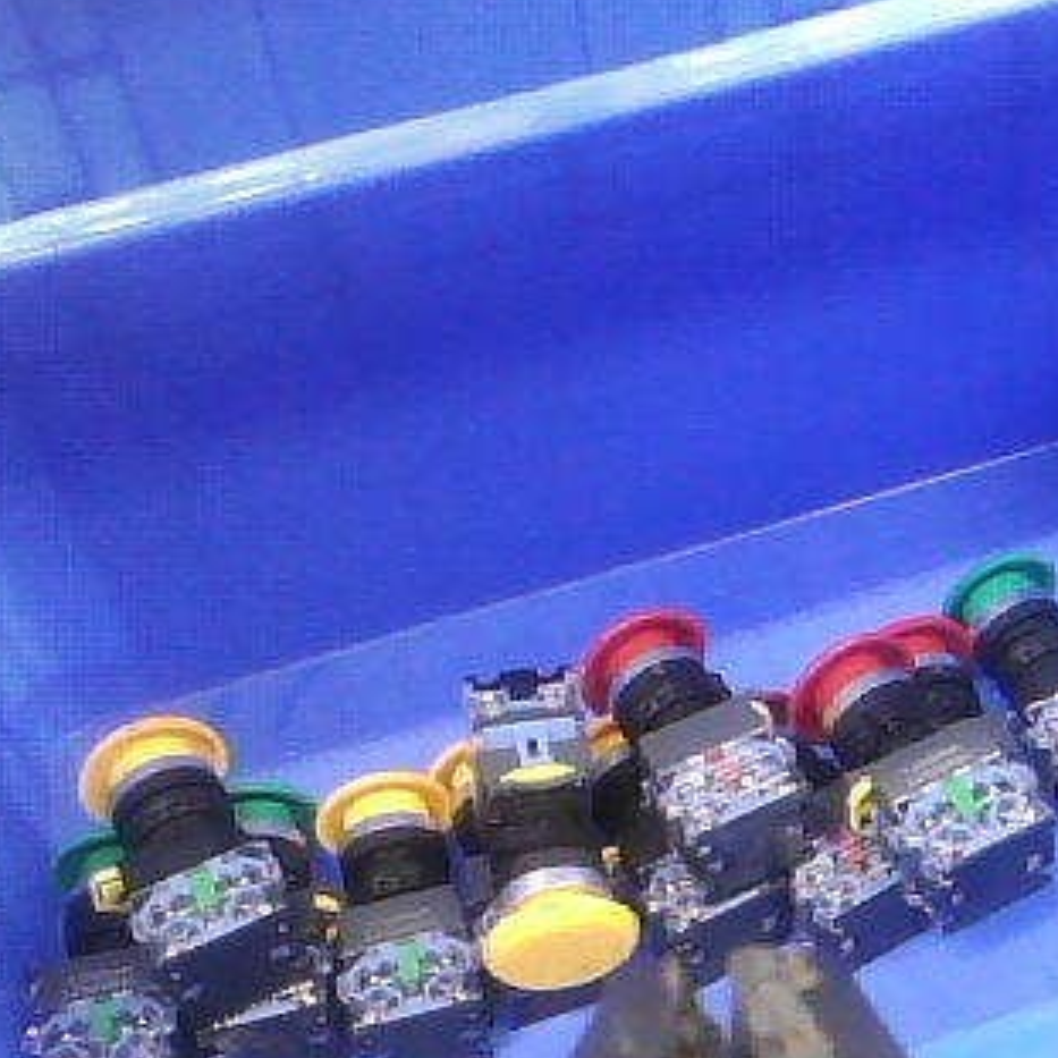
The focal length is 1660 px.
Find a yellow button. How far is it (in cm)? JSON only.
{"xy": [566, 933], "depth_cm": 40.1}
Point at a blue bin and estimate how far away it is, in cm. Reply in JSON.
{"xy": [770, 328], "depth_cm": 50.9}
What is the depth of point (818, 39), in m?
0.462
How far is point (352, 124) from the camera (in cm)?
75.4
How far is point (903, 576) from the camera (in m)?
0.540
